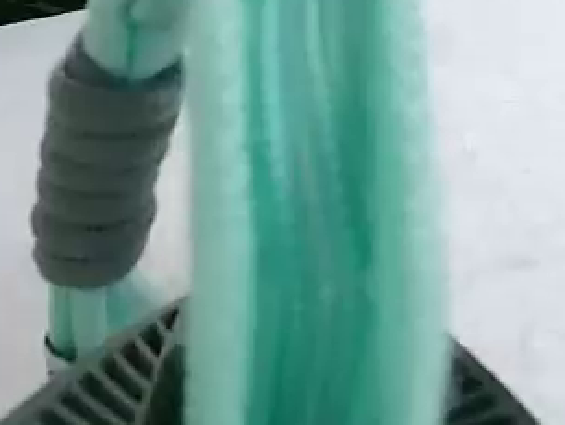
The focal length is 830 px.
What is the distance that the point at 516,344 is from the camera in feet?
0.969

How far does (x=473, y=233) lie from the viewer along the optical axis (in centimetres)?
33.3

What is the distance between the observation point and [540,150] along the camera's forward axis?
366 millimetres

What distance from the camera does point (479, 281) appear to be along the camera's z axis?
1.035ft

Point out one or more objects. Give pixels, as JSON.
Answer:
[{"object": "pouch", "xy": [300, 263]}]

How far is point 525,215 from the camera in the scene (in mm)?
339

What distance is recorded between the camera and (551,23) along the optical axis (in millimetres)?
437

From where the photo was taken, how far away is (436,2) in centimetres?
45.8

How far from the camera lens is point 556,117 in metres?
0.382

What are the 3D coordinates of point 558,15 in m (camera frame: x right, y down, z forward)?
(0.146, -0.104, 0.441)
